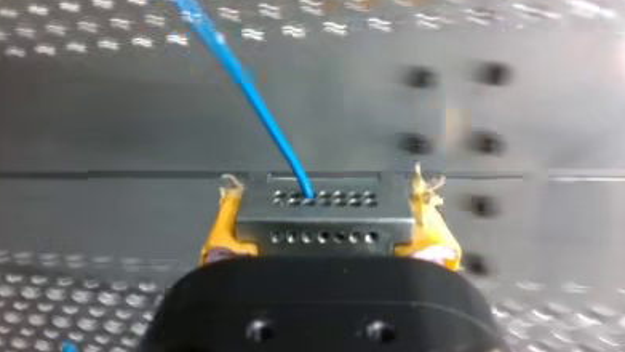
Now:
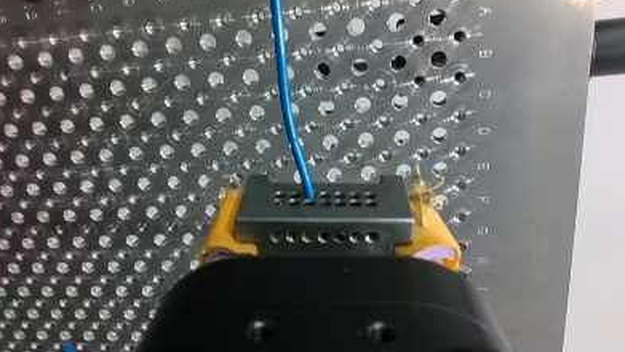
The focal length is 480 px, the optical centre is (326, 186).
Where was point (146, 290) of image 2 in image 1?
out of view
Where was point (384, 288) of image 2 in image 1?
on the gripper
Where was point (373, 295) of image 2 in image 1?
on the gripper
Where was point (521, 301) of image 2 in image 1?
out of view
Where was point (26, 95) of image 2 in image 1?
hidden
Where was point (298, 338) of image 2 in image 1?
on the gripper
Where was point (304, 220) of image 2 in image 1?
moved
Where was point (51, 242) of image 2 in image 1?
out of view
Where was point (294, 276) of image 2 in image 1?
on the gripper
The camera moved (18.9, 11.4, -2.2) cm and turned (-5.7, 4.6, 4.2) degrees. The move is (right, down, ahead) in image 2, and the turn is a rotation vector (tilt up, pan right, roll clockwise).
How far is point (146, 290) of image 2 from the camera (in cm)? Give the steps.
Match in image 1: out of view, so can't triangulate
Depth ~ 34.0 cm
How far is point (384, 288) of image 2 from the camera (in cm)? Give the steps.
Match in image 1: it moves with the camera, so can't triangulate
Depth ~ 8.2 cm
